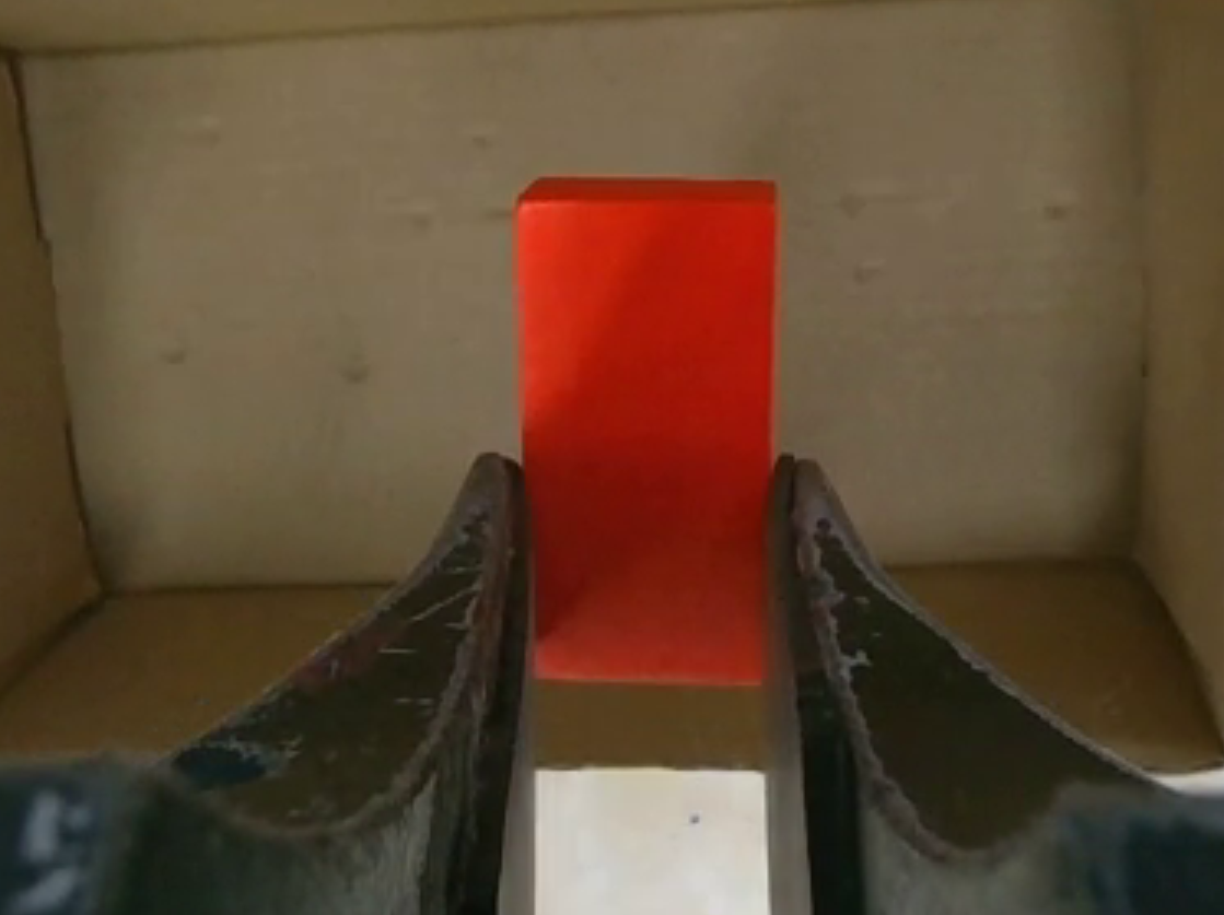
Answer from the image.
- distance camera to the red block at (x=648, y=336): 133 mm
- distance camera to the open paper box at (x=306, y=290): 225 mm
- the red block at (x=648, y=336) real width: 24 mm
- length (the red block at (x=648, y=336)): 49 mm
